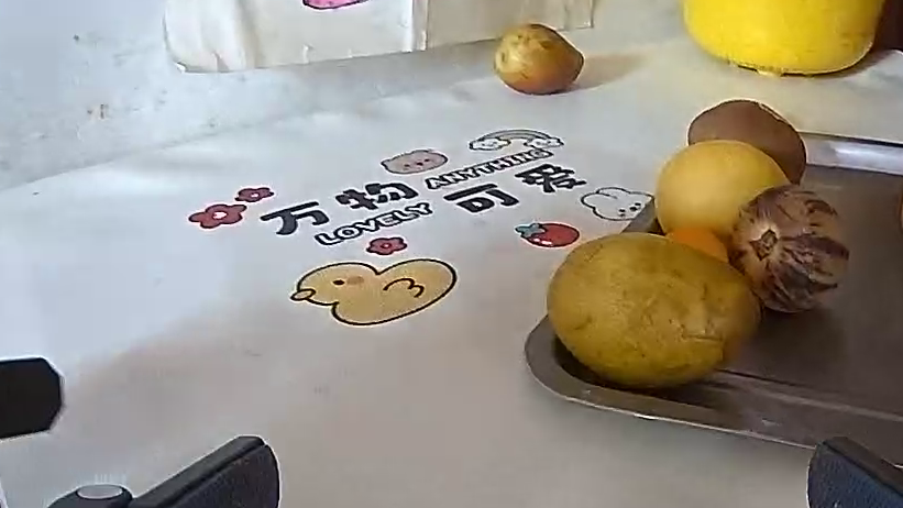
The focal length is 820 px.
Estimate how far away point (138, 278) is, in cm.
36.1
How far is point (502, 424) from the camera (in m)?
0.274
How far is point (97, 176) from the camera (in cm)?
46.6
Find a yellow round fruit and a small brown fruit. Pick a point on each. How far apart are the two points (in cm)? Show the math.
Yellow round fruit: at (652, 315), depth ≈ 26.3 cm
Small brown fruit: at (536, 62), depth ≈ 59.0 cm
Difference in the image plane ≈ 16.2 cm
Depth difference = 59.0 - 26.3 = 32.7 cm
Straight-line distance = sqrt(difference in the image plane^2 + depth difference^2) = sqrt(16.2^2 + 32.7^2) = 36.5 cm
